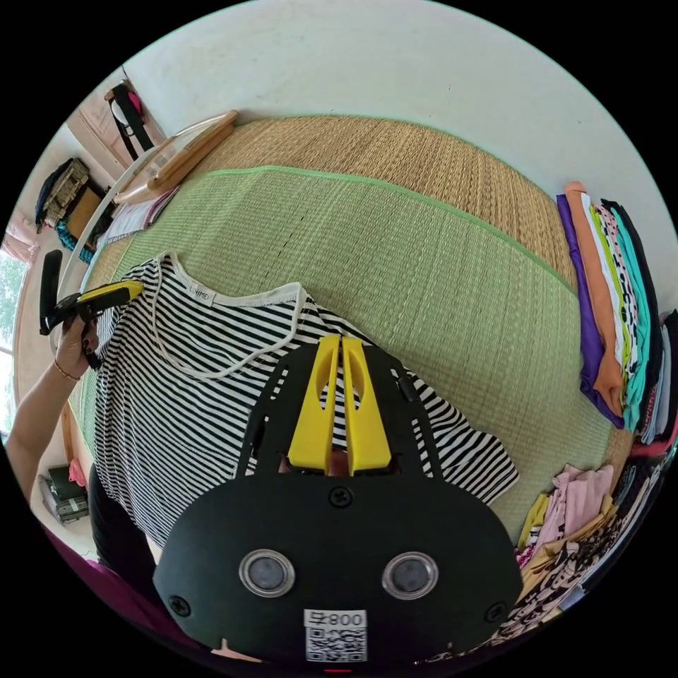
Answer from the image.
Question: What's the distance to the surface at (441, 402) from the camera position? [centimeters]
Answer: 18.8 cm

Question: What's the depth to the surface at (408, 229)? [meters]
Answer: 0.230 m

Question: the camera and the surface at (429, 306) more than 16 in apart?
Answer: nope

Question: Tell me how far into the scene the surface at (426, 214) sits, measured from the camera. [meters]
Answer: 0.232 m

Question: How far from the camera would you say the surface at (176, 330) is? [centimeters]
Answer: 23.2 cm

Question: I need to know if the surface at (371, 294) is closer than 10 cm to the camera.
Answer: nope

